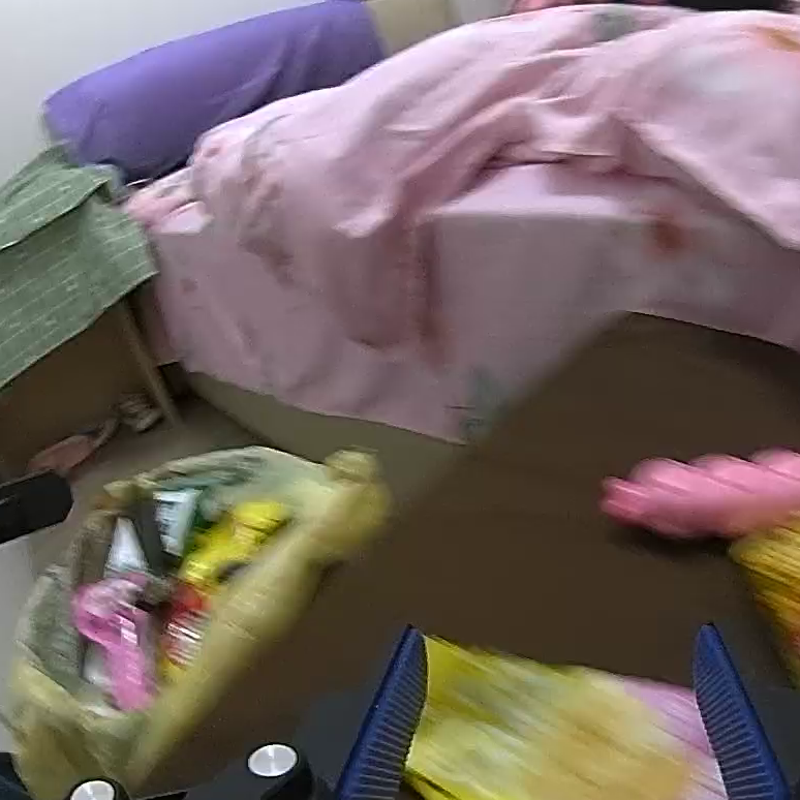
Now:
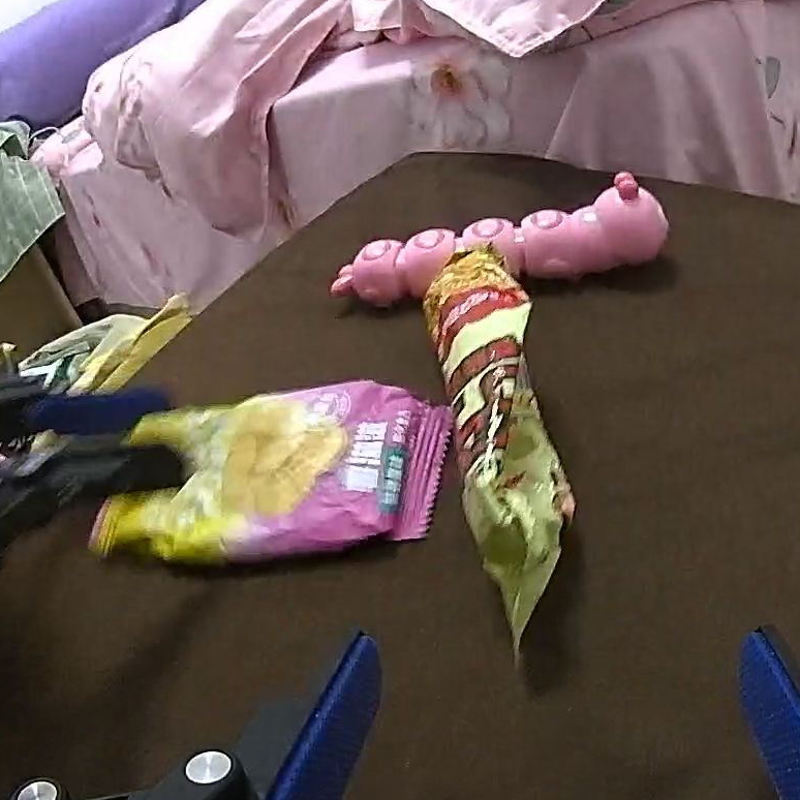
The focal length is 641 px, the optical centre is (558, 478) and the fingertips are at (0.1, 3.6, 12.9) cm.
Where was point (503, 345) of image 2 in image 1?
out of view
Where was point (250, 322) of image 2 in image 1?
[493, 532]
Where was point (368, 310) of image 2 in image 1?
[655, 544]
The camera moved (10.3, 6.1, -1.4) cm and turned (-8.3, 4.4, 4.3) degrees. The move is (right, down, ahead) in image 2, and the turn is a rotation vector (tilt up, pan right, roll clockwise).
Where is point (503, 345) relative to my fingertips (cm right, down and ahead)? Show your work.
Same point in image 1: out of view, so can't triangulate
Estimated depth ≈ 17.0 cm
Right of the camera = (x − centre x) × depth / focal length = (503 − 558) × 17.0 / 641 = -1.5 cm
Down from the camera = (y − centre y) × depth / focal length = (345 − 478) × 17.0 / 641 = -3.5 cm
From the fingertips = (right, down, depth) − fingertips = (-1.5, -3.5, 17.0) − (0.1, 3.6, 12.9) = (-1.6, -7.1, 4.1) cm
Is that point where the fingertips would close? no
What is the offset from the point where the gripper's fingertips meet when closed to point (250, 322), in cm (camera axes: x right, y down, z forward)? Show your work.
Same point in image 1: (493, 532)
Lens distortion: too large to triangulate
Estimated depth ≈ 27.8 cm
Right of the camera ≈ -14.9 cm
Down from the camera ≈ -7.5 cm
From the fingertips = (right, down, depth) − fingertips = (-14.9, -7.5, 27.8) − (0.1, 3.6, 12.9) = (-15.0, -11.1, 14.9) cm
Is that point where the fingertips would close? no
